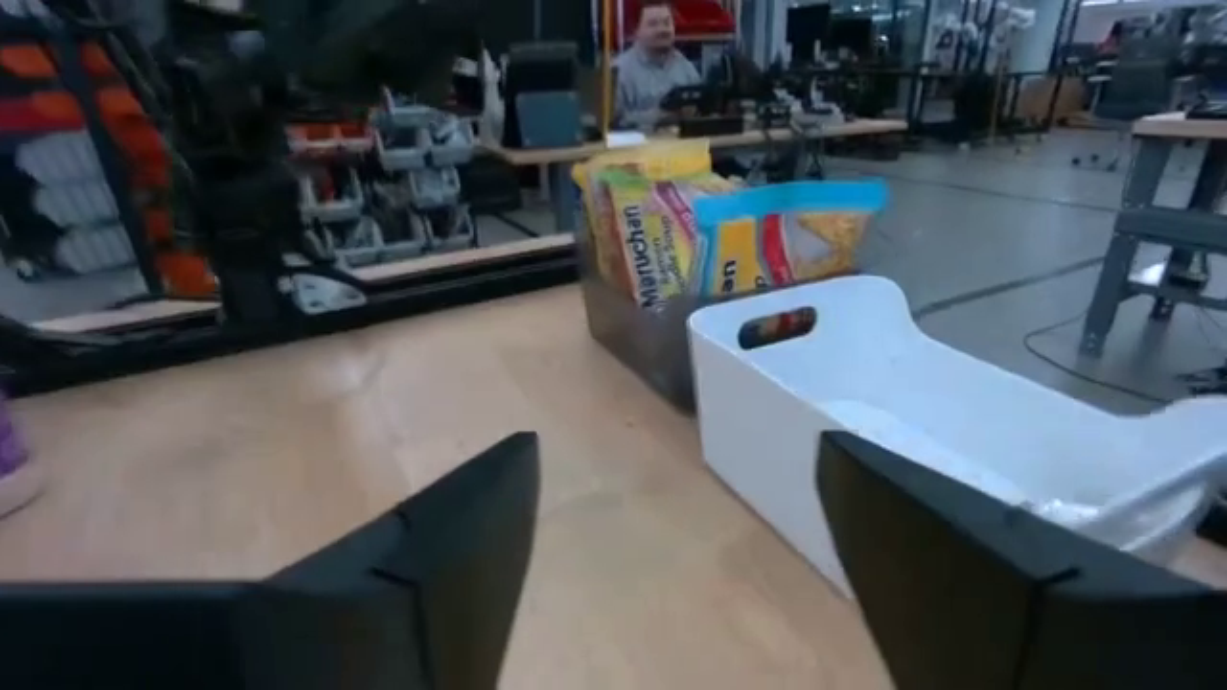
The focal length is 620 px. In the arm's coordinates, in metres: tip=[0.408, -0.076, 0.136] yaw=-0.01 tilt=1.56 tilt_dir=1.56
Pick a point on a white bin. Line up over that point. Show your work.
White bin: pixel (902, 414)
Where the gripper would land: below the picture
Offset right in the picture ≈ 0.152 m
Offset up in the picture ≈ 0.240 m
Picture right, in the arm's axes = (cos(yaw), sin(yaw)) = (cos(-0.01), sin(-0.01)) = (1.000, -0.010)
Picture up, in the arm's axes = (-sin(yaw), cos(yaw)) = (0.010, 1.000)
Move = offset right × picture right + offset up × picture up = 0.152 × (1.000, -0.010) + 0.240 × (0.010, 1.000) = (0.154, 0.238) m
Target = tip + move = (0.408, -0.076) + (0.154, 0.238) = (0.562, 0.162) m
Length of the move = √(0.154² + 0.238²) = 0.283 m
Lined up already (within 0.02 m)? 0.283 ≥ 0.02, so no
